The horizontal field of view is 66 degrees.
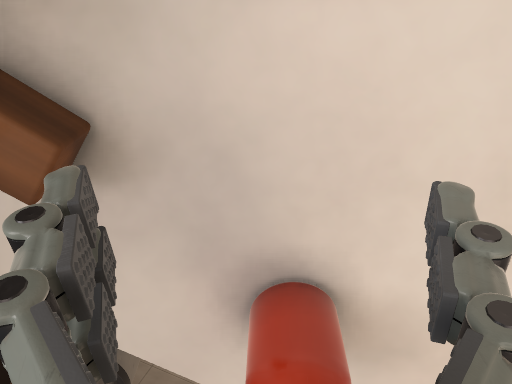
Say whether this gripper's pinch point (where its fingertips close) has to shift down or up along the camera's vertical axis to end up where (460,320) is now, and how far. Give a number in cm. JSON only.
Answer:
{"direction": "down", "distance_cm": 2.5}

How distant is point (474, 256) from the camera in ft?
0.348

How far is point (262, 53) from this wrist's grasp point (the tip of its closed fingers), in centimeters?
14.2

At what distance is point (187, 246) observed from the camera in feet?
1.055

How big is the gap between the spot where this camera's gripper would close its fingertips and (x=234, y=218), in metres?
0.164

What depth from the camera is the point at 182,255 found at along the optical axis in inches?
12.82

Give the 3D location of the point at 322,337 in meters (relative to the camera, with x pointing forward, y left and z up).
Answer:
(0.282, -0.047, -0.103)

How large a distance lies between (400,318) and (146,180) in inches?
9.74

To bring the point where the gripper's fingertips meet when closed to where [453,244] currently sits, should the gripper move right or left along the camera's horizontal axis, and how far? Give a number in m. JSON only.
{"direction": "right", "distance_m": 0.055}

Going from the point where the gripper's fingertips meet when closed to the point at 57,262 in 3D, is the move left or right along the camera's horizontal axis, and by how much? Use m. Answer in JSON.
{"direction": "left", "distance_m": 0.049}

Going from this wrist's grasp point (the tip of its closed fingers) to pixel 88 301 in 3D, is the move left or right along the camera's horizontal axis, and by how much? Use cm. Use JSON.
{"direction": "left", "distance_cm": 4.5}

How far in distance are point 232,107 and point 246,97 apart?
0.039 feet

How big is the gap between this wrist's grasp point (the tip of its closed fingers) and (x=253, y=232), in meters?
0.170

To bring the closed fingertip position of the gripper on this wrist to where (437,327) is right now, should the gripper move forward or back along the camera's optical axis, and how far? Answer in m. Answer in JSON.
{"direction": "back", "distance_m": 0.045}

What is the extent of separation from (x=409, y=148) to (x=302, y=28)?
4.36 inches

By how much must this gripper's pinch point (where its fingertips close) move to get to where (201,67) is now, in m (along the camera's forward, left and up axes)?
(0.111, 0.038, 0.087)

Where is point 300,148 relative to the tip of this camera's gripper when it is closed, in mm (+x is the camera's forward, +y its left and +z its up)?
(134, -29, 37)

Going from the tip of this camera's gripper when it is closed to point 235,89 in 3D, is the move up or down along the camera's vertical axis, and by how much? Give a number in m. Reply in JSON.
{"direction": "up", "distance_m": 0.074}

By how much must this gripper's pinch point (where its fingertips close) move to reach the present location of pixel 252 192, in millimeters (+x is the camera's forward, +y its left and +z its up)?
(151, 5, 6)

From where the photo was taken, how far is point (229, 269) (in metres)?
0.331
